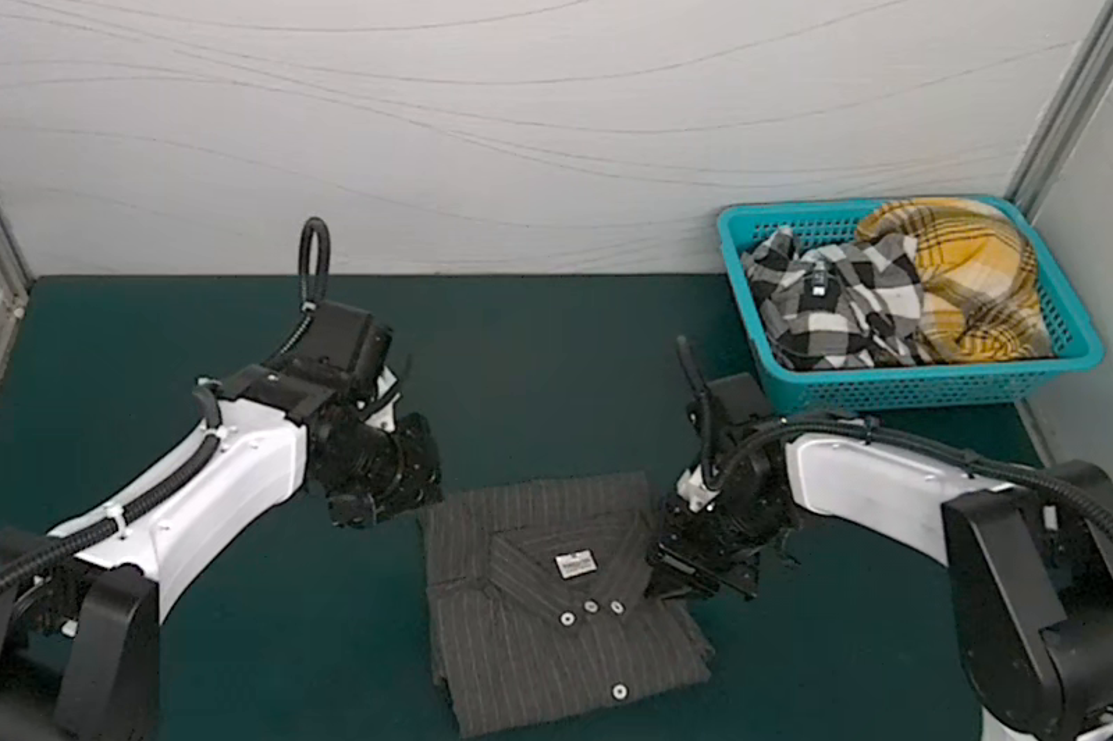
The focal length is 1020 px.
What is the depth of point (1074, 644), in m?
0.527
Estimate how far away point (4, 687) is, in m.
0.488
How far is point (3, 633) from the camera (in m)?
0.486
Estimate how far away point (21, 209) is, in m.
1.193
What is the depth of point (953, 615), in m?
0.568
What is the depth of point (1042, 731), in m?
0.526
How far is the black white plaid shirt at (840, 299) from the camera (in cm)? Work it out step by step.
Endpoints: (757, 299), (923, 299)
Real size ≈ 18.4 cm
Size in pixels = 923 − 757 = 166 px
Distance from the camera = focal length × real size ÷ size in pixels = 1020 × 18.4 ÷ 166 = 113.1 cm
